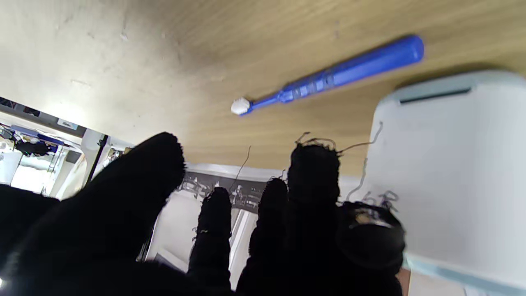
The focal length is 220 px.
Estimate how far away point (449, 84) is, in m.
0.134
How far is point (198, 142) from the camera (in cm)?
54.5
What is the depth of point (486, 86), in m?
0.121
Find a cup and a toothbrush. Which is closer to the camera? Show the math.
Cup: at (448, 173), depth ≈ 12.1 cm
Toothbrush: at (328, 76), depth ≈ 16.1 cm
Depths: 12.1 < 16.1
Answer: cup
